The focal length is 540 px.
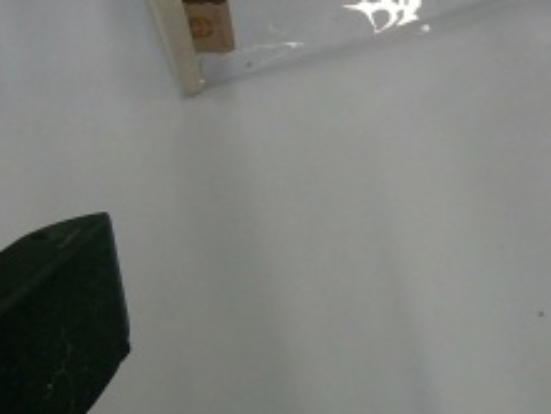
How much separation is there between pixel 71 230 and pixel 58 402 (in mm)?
24

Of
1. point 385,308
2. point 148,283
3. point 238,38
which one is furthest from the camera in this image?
point 238,38

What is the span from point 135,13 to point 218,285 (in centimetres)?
14.5

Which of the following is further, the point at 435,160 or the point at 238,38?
the point at 238,38

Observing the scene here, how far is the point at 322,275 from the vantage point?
0.245 m

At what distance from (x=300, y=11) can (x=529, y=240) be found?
0.522 ft

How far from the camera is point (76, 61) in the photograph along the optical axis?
0.290m

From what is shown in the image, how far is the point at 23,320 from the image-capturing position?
0.068 metres

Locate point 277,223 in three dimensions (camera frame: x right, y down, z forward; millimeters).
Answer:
(2, 8, 254)

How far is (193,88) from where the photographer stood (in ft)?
0.886

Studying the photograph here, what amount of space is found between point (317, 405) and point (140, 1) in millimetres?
217

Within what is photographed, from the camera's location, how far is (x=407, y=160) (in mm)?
251

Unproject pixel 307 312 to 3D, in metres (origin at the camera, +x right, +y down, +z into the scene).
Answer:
(0.015, 0.048, 0.242)

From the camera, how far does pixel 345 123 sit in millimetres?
260

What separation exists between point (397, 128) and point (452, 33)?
56mm

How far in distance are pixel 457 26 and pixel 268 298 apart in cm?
16.1

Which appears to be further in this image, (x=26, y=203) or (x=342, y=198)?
(x=26, y=203)

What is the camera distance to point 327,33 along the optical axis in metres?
0.273

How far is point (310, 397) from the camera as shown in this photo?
23.4 centimetres

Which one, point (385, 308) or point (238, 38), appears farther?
point (238, 38)

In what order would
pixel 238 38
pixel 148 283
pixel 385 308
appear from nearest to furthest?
pixel 385 308 < pixel 148 283 < pixel 238 38

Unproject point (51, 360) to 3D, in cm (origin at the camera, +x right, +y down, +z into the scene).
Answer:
(-2.8, 2.0, 7.2)

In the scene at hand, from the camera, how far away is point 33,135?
28.4 centimetres
